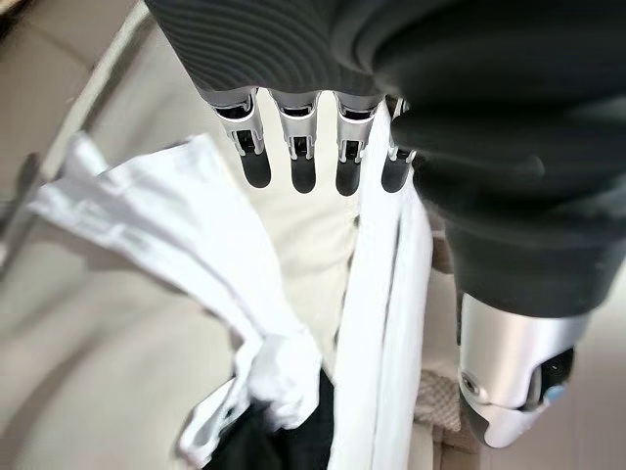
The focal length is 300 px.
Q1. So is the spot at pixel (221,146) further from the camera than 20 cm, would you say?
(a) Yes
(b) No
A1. a

